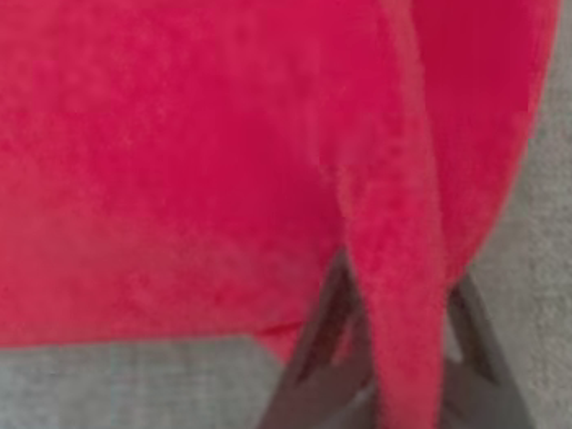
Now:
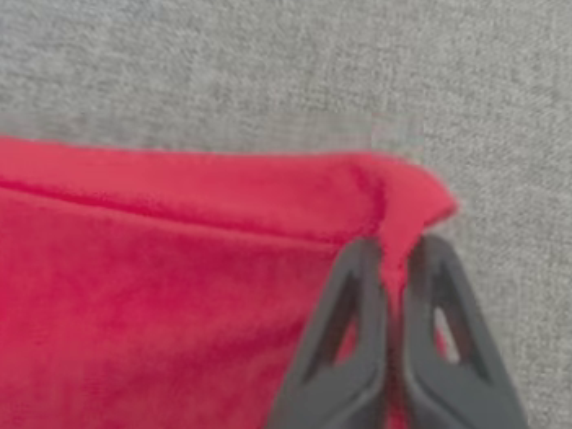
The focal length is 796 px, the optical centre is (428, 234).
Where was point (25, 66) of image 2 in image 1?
out of view
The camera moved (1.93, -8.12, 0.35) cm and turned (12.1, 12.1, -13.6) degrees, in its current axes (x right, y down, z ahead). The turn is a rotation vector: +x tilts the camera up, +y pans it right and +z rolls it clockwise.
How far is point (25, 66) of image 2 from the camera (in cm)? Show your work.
In image 1: out of view, so can't triangulate
Depth ≈ 13.2 cm
